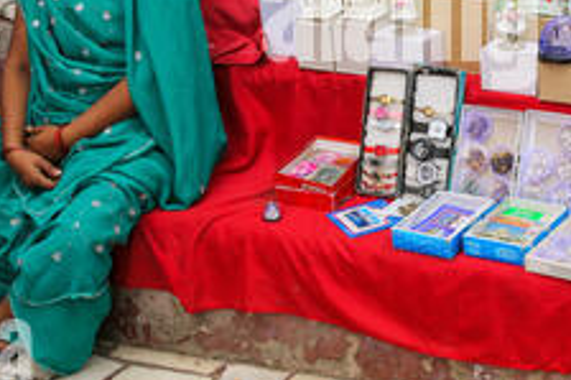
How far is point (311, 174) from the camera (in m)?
4.582
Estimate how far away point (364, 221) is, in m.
4.400
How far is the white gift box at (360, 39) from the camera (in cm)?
477.0
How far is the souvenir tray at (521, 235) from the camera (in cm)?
420.3
